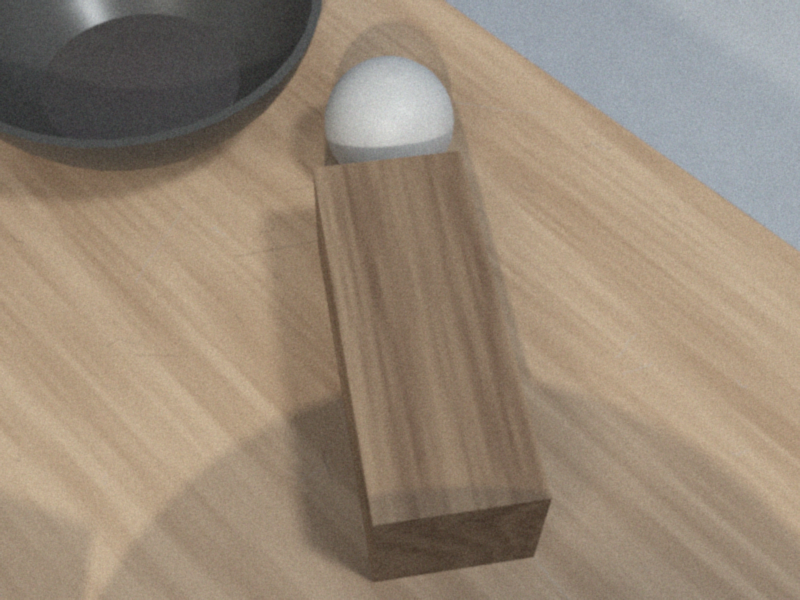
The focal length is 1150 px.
Which is nearer to us in this shot, the ball at pixel column 388, row 112 or the block at pixel column 426, row 369? Answer in JSON.
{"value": "block"}
Which is nearer to us in this shot, the surface at column 27, row 109 or the surface at column 435, row 294? Answer in JSON.
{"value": "surface at column 435, row 294"}
Which is nearer to us in this shot, the surface at column 483, row 210 or the surface at column 129, row 571? Answer in JSON.
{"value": "surface at column 129, row 571"}
Tell me the distance from the viewpoint to the surface at column 494, row 543. (in cm) Answer in JSON.
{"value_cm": 28.5}
